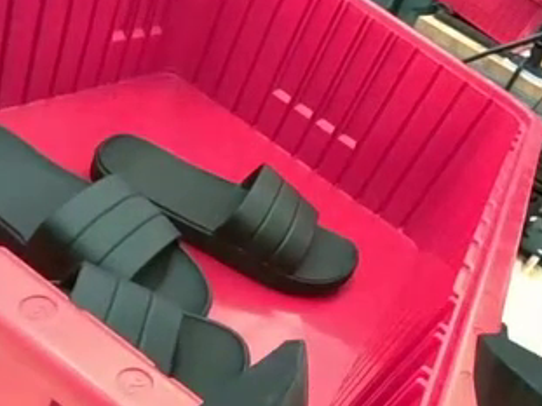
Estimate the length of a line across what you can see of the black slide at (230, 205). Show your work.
Physical size ≈ 25.6 cm
Edge pixels: (112, 138), (351, 273)
Size in pixels = √((351 − 112)² + (273 − 138)²) = 274 px
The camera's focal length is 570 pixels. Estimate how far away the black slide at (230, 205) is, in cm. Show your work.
Depth = focal length × physical size ÷ size in pixels = 570 × 25.6 ÷ 274 = 53.3 cm
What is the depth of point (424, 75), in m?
0.62
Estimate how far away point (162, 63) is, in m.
0.71
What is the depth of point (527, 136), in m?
0.52
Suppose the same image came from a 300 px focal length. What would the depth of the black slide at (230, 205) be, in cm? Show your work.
Depth = focal length × physical size ÷ size in pixels = 300 × 25.6 ÷ 274 = 28.0 cm
